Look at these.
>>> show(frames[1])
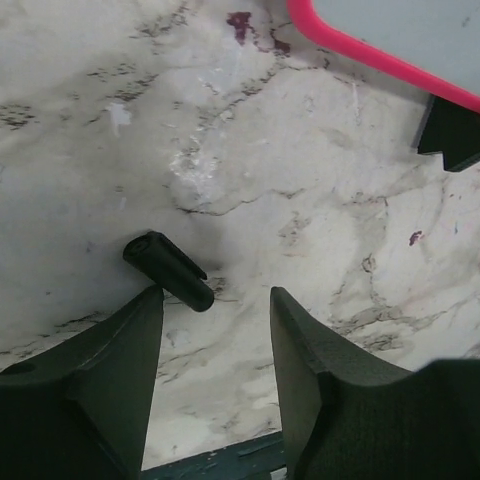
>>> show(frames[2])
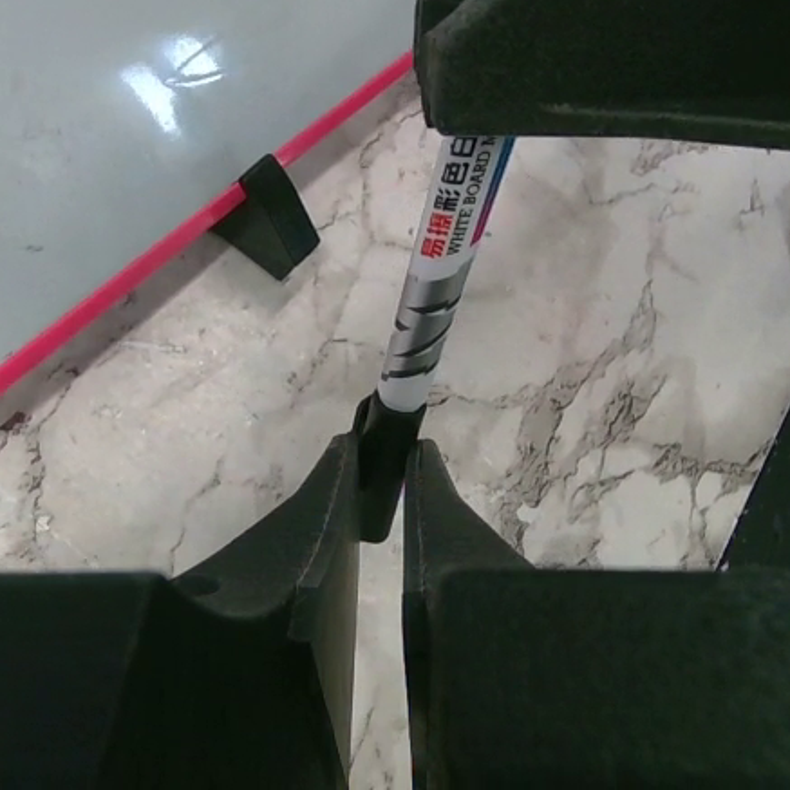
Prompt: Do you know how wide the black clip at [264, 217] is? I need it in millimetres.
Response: 24 millimetres

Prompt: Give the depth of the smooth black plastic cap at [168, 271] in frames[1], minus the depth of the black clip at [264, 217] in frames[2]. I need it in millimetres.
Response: -63 millimetres

